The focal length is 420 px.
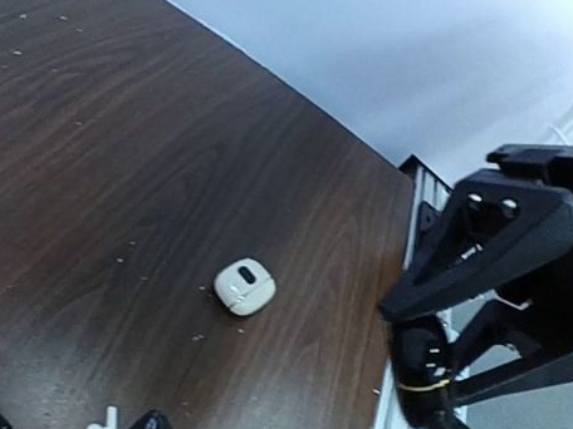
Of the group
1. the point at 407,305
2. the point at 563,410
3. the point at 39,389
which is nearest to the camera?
the point at 407,305

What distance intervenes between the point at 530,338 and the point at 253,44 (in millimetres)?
688

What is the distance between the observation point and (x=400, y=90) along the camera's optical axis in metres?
0.685

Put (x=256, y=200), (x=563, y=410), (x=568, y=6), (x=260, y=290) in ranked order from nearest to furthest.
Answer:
(x=260, y=290), (x=256, y=200), (x=568, y=6), (x=563, y=410)

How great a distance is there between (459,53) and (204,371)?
599mm

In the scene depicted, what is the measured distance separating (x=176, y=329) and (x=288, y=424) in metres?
0.121

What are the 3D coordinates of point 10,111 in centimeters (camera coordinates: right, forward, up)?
(-27.5, 35.2, 10.3)

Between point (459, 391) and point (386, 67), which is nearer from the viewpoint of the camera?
point (459, 391)

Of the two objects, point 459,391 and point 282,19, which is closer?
point 459,391

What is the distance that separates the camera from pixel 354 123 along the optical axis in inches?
29.29

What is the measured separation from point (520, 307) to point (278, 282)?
0.848 feet

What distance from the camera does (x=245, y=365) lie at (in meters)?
0.336

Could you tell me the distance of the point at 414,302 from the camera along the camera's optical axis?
0.456 feet

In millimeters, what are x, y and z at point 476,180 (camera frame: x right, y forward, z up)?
(82, 170, 15)

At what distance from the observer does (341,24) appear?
65.2cm

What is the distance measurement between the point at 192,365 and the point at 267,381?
66 millimetres

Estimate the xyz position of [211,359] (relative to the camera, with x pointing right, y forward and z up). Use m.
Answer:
(-0.060, 0.323, -0.116)

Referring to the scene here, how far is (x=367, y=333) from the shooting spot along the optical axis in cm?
43.3

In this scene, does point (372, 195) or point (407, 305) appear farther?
point (372, 195)

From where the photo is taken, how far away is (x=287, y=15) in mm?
671

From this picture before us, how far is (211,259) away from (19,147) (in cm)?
21.2

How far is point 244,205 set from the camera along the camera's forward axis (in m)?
0.452

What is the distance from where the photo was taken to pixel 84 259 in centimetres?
31.5
